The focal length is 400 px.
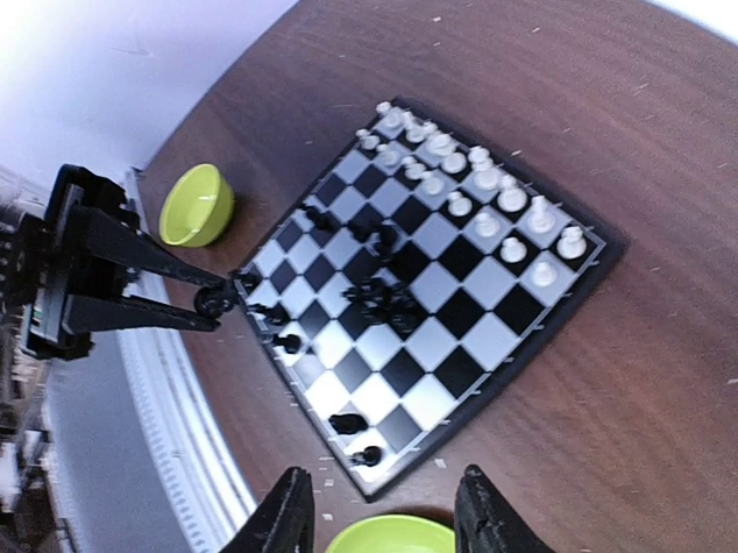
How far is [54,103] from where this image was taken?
528mm

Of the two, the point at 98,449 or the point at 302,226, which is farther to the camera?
the point at 98,449

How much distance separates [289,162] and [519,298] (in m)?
0.323

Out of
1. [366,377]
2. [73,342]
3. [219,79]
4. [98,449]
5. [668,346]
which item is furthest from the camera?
[219,79]

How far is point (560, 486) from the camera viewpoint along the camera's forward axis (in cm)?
23.3

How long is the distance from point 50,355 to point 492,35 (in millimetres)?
497

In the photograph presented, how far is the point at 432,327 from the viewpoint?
0.988 ft

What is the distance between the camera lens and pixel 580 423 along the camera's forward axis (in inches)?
9.49

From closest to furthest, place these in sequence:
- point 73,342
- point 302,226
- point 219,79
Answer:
point 73,342, point 302,226, point 219,79

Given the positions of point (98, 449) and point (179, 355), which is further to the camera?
point (98, 449)

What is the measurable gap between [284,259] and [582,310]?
0.922ft

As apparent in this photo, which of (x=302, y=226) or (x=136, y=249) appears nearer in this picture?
(x=136, y=249)

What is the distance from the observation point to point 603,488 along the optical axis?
0.712ft

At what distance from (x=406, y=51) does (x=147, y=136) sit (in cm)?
56.6

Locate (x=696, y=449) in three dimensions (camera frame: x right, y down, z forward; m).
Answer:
(0.229, 0.123, 0.191)

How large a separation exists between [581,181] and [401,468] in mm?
274

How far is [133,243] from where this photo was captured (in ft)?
0.541

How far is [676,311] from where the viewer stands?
0.228 meters

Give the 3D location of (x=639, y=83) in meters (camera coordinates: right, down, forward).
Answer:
(0.260, -0.186, 0.286)

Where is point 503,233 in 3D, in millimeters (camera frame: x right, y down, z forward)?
(105, -34, 296)

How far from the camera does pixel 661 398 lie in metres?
0.217

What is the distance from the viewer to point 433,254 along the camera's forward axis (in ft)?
1.049

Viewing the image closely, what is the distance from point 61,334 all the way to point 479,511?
0.188 meters
